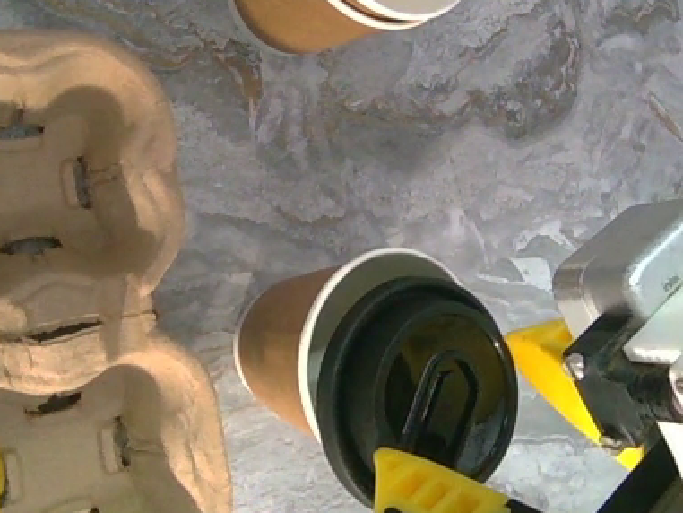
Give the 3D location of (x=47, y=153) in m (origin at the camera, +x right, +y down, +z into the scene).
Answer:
(-0.120, -0.042, 0.283)

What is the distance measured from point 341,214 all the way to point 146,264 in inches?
5.35

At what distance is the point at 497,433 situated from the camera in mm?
275

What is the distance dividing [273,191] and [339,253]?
0.163 ft

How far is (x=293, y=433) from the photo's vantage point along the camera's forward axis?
0.355 meters

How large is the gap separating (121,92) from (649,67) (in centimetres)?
41.8

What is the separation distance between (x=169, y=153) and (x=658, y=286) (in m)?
0.182

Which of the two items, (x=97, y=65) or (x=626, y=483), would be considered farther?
(x=97, y=65)

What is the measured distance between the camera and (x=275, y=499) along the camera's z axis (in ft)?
1.144

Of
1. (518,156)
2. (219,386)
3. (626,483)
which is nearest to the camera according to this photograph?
(626,483)

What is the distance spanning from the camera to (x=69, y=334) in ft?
0.797

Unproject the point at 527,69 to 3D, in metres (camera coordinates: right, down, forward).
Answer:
(0.122, -0.123, 0.454)

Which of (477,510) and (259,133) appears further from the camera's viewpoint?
(259,133)

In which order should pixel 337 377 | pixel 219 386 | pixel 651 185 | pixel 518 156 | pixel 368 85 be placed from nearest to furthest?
1. pixel 337 377
2. pixel 219 386
3. pixel 368 85
4. pixel 518 156
5. pixel 651 185

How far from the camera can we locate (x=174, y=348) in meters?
0.266

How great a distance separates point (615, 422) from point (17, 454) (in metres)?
0.222

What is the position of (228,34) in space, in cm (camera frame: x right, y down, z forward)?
(-5.7, -11.1, 34.3)

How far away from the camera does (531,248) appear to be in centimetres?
44.8

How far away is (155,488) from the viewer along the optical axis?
28.4 centimetres

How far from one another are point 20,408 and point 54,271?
2.51 inches

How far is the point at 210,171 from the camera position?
1.103ft

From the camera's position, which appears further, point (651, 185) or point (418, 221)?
point (651, 185)

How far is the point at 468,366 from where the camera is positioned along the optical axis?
26.6 centimetres
